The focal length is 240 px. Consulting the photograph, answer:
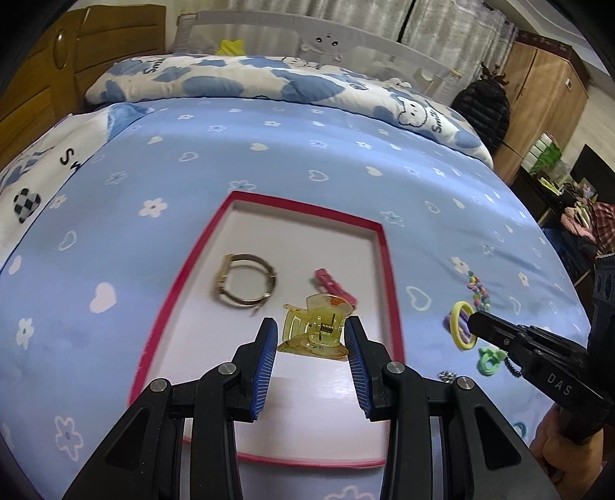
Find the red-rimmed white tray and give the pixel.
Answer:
(389, 269)

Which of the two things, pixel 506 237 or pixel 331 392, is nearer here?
pixel 331 392

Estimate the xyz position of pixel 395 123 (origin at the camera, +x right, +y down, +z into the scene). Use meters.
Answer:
(0.354, -0.585, 0.824)

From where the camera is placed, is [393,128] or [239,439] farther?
[393,128]

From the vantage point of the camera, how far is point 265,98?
0.677 meters

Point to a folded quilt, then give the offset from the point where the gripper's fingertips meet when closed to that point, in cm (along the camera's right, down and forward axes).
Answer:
(250, 82), offset (-21.5, -67.1, 50.5)

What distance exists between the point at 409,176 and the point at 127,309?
58.7 cm

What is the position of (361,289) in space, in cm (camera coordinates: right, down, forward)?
(5.8, 3.0, 26.7)

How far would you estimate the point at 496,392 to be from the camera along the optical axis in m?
0.201

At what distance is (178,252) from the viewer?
24.2 cm

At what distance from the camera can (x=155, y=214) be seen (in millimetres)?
269

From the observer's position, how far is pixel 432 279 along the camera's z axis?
307 mm

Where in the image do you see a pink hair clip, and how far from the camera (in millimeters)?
(334, 285), 250 millimeters

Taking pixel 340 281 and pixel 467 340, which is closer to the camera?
pixel 467 340

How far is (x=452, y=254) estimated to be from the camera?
1.174 feet

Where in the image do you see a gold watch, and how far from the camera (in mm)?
[245,284], 238 mm

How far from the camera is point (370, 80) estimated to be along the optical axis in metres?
0.894

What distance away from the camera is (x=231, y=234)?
0.279 m

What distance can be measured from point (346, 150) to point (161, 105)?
62.6 cm

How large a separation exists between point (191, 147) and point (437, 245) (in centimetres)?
49.8

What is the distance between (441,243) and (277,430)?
37.3cm
